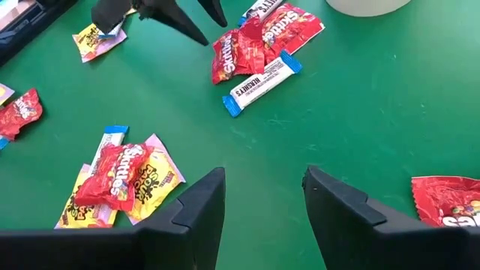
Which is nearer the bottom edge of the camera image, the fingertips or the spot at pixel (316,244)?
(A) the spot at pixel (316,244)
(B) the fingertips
A
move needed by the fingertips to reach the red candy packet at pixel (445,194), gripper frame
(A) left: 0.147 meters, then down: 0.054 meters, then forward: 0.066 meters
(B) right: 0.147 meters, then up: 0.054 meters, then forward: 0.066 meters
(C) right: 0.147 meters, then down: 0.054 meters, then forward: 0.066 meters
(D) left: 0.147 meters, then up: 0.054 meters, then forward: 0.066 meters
C
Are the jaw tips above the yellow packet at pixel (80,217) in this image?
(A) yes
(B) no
A
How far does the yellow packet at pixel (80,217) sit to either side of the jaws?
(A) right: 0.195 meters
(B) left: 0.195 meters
B
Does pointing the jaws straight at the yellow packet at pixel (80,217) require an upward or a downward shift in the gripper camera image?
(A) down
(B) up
A
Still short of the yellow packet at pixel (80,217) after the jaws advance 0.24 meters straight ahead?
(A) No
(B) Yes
A
